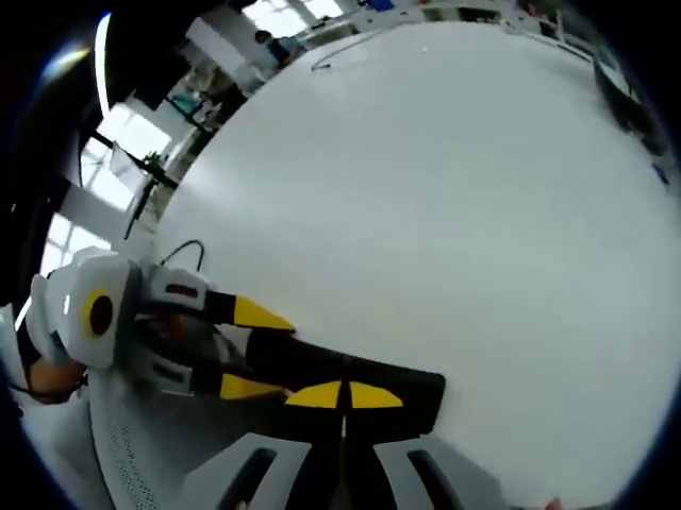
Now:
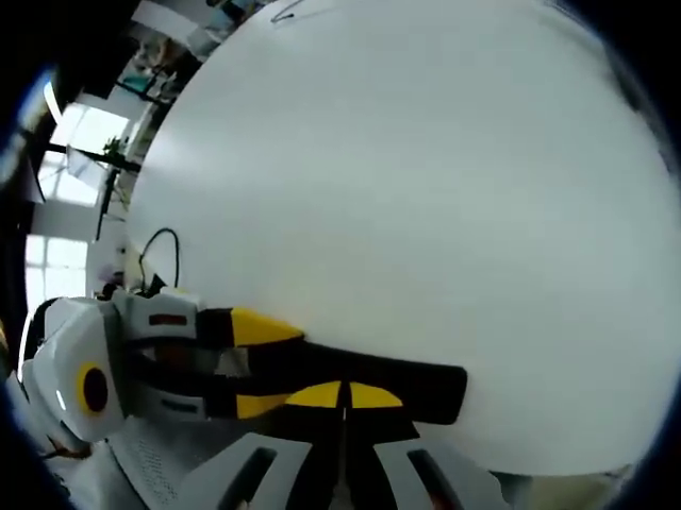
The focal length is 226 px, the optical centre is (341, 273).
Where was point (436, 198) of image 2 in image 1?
[423, 221]
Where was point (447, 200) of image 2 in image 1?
[432, 222]
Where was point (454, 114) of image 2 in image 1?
[446, 153]
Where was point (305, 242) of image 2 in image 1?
[311, 256]
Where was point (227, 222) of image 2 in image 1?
[248, 237]
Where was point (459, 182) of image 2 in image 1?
[444, 207]
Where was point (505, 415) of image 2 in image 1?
[490, 433]
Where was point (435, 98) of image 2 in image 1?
[432, 140]
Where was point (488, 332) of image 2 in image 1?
[468, 339]
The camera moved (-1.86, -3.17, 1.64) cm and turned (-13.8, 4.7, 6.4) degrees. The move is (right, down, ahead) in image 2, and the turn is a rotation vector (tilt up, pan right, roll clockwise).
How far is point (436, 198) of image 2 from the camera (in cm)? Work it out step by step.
In image 1: (423, 221)
Lens distortion: too large to triangulate
Depth by eye ≈ 12.5 cm
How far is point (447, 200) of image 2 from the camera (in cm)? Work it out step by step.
In image 1: (432, 222)
Lens distortion: too large to triangulate
Depth by eye ≈ 12.3 cm
